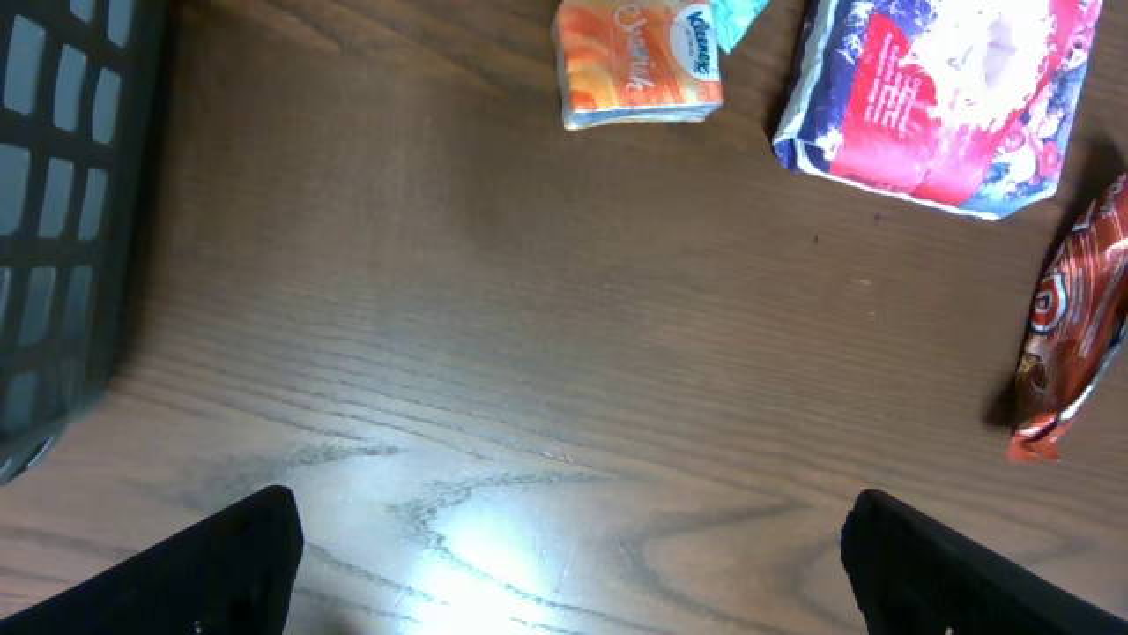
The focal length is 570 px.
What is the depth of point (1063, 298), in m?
0.325
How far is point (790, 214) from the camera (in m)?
0.303
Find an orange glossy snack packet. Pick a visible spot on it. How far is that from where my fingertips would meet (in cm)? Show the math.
Where the fingertips would meet: pixel (562, 521), depth: about 9.5 cm
Orange glossy snack packet: pixel (637, 46), depth: about 25.6 cm
Ahead = object depth - fingertip depth = 25.6 - 9.5 = 16.1 cm
Right of the fingertips: about 3.2 cm
Down from the fingertips: about -15.6 cm
Total distance = sqrt(ahead^2 + right^2 + down^2) = sqrt(16.1^2 + 3.2^2 + (-15.6)^2) = 22.6 cm
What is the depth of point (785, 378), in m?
0.313
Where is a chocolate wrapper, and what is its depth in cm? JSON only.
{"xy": [1079, 311], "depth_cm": 32.3}
